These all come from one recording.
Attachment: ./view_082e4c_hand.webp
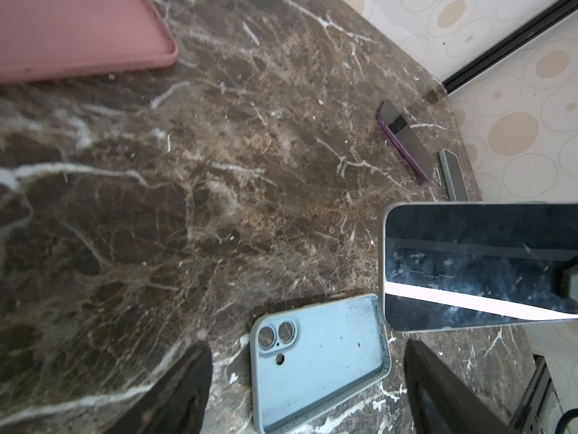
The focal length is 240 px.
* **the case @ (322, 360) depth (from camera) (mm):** 206
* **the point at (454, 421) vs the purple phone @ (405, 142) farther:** purple phone @ (405, 142)
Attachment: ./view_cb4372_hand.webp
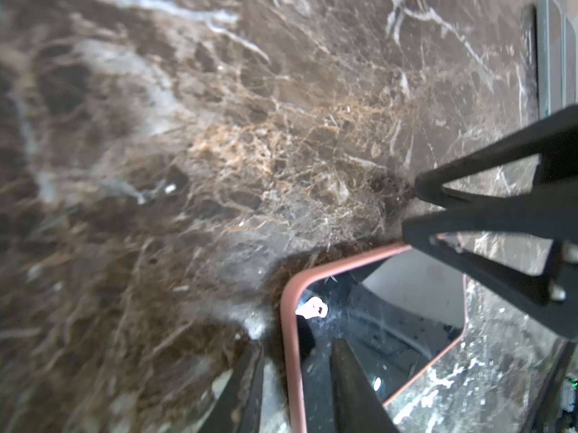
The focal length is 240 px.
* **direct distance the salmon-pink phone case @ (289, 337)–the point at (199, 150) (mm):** 76
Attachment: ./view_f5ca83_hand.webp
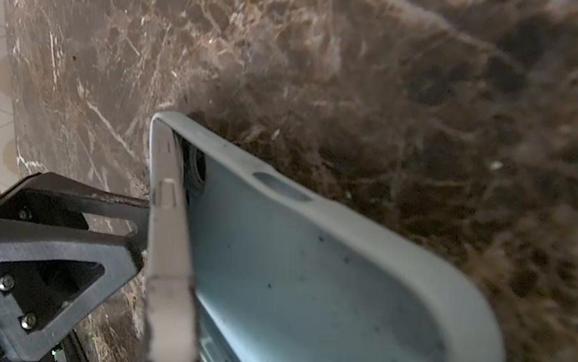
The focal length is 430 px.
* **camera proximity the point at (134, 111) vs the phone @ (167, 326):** phone @ (167, 326)
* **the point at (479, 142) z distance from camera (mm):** 99
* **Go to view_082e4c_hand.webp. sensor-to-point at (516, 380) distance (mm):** 419
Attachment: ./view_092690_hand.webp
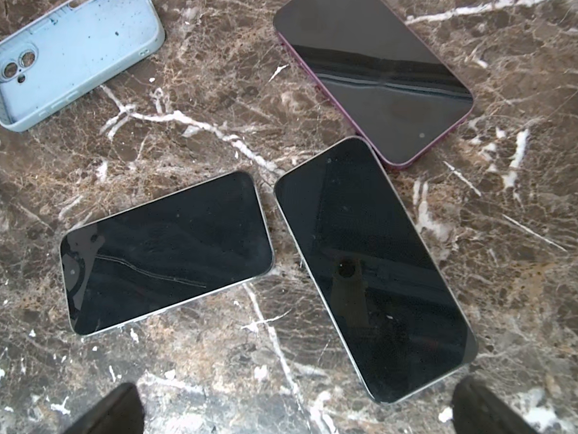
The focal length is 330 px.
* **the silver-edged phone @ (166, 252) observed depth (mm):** 226
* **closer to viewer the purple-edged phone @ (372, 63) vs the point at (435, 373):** point at (435, 373)
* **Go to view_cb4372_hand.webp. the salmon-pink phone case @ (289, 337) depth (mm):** 99
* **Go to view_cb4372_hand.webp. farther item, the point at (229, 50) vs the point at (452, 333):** point at (452, 333)
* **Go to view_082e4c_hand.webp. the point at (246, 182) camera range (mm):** 215
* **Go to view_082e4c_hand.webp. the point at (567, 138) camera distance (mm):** 509
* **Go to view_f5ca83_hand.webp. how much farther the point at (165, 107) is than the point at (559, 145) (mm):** 101
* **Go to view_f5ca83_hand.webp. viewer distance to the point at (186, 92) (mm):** 176
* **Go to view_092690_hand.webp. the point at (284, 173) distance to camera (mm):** 229
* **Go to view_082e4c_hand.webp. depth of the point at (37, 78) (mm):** 155
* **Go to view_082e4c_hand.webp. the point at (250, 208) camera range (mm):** 210
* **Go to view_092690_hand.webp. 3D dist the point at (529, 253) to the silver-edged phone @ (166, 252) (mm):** 232
